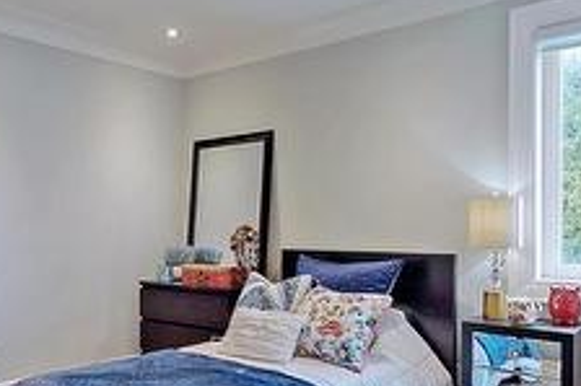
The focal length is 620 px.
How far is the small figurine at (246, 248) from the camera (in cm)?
454.1
